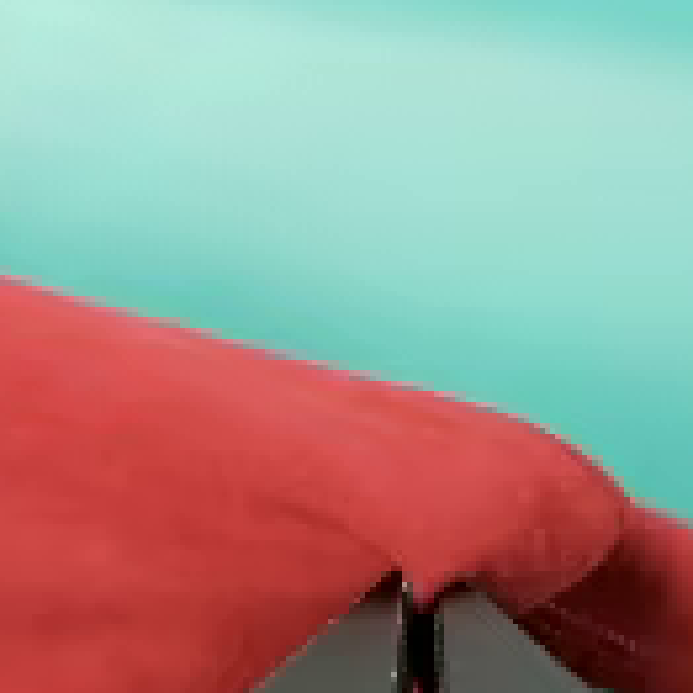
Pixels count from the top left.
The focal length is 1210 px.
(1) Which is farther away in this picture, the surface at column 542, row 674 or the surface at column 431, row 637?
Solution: the surface at column 431, row 637
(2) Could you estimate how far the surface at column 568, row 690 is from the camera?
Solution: 12.3 centimetres
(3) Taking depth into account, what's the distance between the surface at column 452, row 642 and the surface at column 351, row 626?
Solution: 1.4 centimetres
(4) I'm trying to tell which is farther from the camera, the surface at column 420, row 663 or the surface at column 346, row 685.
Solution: the surface at column 420, row 663
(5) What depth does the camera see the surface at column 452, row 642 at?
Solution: 13.7 centimetres
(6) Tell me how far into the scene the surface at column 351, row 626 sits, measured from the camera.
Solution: 14.5 centimetres
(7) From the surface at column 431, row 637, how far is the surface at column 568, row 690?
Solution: 3.1 centimetres
